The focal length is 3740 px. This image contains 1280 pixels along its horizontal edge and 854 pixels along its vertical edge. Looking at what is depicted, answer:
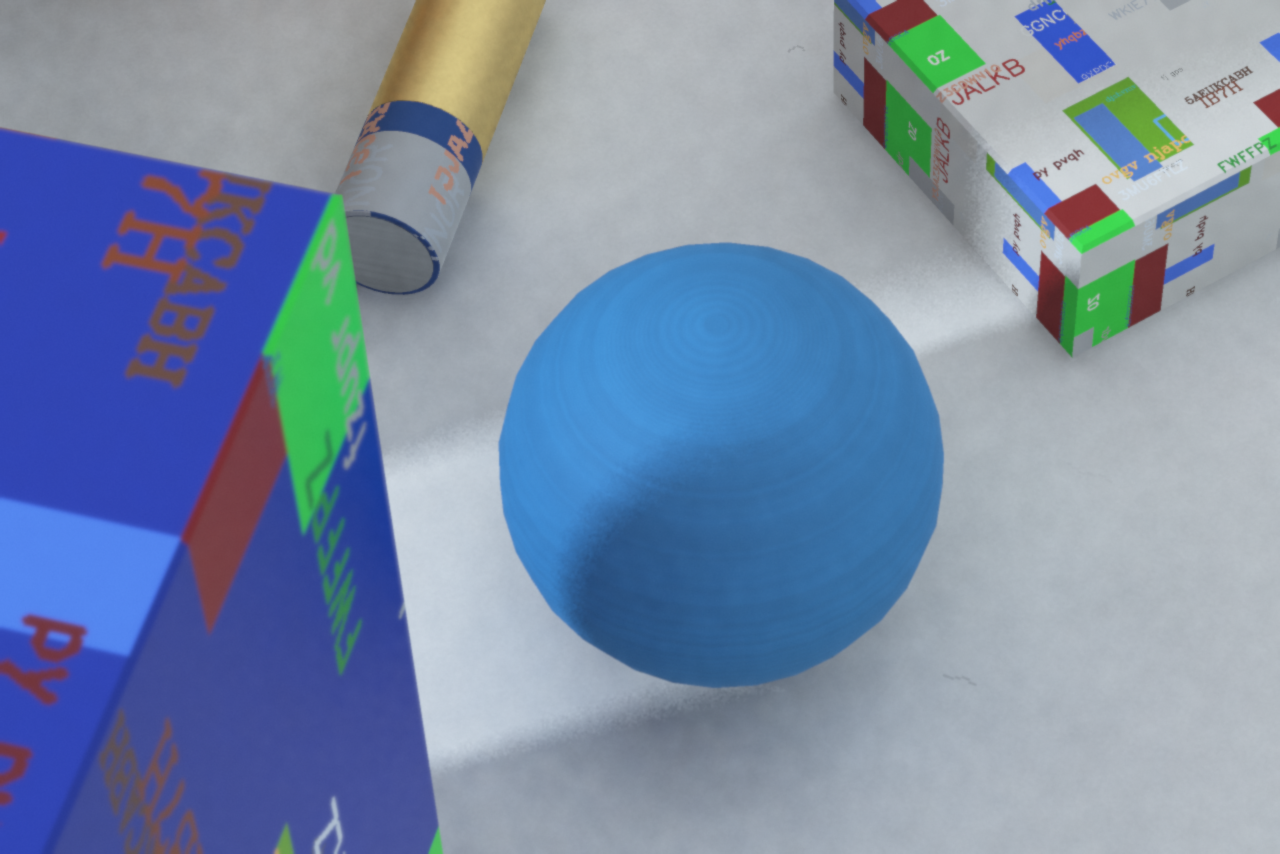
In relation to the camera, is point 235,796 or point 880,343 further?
point 880,343

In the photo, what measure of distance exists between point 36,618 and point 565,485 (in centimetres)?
16.7

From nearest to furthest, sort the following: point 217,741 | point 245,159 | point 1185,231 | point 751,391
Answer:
point 217,741 < point 751,391 < point 1185,231 < point 245,159

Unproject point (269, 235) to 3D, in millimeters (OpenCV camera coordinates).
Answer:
(-40, -21, 408)

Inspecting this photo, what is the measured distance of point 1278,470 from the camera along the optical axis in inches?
23.55

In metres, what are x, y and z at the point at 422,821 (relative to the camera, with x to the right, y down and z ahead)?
(-0.030, 0.054, 0.508)

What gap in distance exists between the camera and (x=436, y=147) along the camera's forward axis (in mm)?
621

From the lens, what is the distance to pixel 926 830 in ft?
1.84

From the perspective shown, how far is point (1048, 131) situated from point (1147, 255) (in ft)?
0.08

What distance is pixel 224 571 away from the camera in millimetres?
398

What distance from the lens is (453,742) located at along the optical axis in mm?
573

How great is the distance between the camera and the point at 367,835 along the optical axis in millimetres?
480

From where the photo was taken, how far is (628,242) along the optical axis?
2.073 feet

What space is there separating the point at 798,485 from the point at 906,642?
60 millimetres

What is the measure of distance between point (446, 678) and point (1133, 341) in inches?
5.04

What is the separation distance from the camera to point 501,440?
1.829 feet

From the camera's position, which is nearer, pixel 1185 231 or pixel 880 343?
pixel 880 343

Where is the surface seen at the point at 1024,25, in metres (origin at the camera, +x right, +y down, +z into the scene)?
(0.064, -0.067, 0.621)

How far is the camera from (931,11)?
62.3cm

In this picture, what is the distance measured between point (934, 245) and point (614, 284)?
9.7cm

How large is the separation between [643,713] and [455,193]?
0.10 m

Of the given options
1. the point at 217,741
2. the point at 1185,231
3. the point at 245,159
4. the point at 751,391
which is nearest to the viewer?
the point at 217,741

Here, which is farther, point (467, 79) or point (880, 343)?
point (467, 79)
